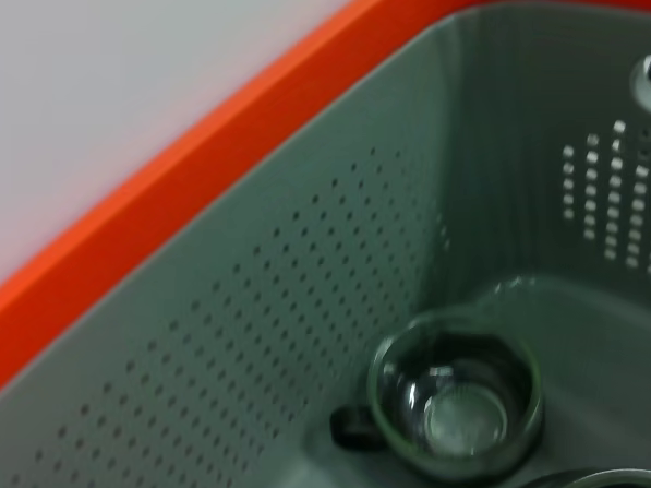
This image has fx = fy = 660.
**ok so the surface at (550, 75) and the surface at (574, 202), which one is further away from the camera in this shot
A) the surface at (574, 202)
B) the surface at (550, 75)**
A

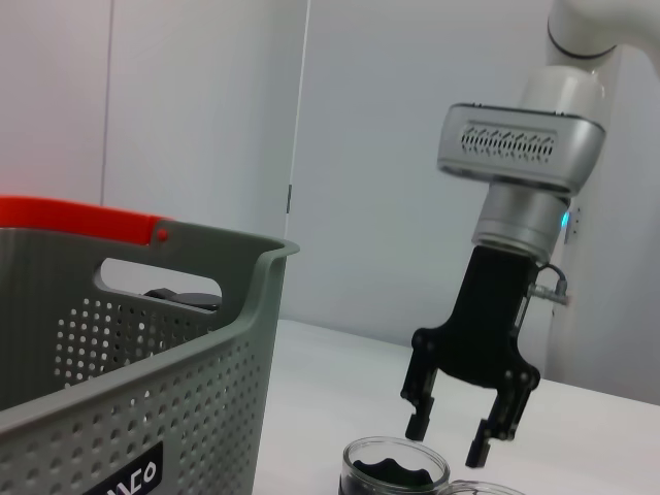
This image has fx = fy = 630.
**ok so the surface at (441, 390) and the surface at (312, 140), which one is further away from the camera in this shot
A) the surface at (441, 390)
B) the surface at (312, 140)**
B

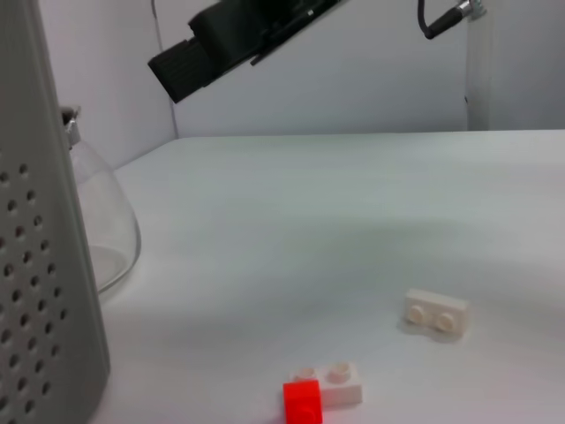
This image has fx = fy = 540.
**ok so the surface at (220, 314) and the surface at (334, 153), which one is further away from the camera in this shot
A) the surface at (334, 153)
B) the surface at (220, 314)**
A

